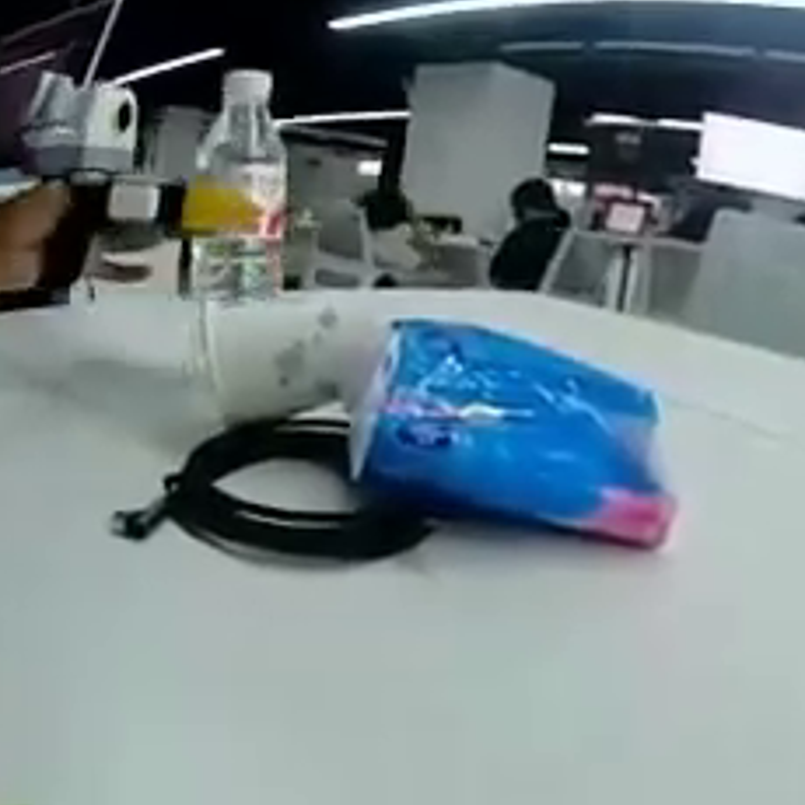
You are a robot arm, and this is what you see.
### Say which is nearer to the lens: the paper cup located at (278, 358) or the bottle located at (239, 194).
the paper cup

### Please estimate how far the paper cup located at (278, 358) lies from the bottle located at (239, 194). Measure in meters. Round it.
0.15 m

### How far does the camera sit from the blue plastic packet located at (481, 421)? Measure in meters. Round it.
0.30 m

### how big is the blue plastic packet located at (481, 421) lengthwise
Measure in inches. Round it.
5 in

